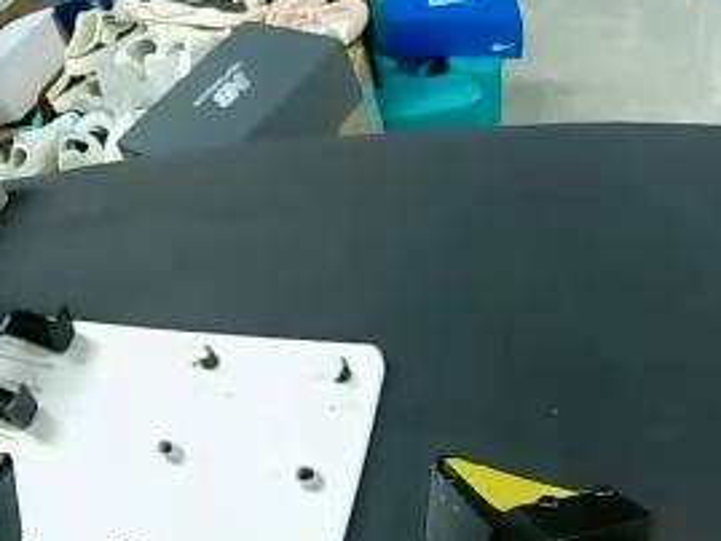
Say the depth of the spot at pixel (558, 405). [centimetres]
Approx. 26.8 centimetres.
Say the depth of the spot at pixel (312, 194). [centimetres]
Approx. 40.3 centimetres.
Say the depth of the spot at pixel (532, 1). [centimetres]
Approx. 199.1 centimetres.
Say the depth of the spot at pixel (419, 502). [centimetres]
Approx. 25.3 centimetres.
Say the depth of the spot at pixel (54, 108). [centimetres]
Approx. 112.7 centimetres.
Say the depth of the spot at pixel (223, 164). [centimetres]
Approx. 45.4 centimetres.
